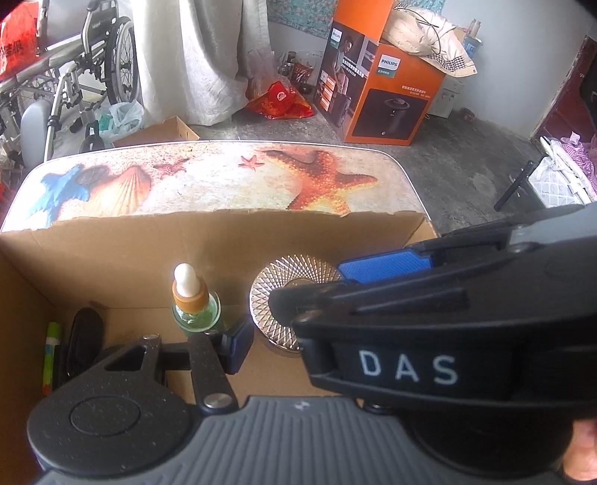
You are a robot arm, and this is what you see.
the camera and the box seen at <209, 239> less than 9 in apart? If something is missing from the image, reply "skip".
yes

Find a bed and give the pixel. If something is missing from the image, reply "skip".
skip

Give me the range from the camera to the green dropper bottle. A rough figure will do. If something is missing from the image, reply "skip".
6 in

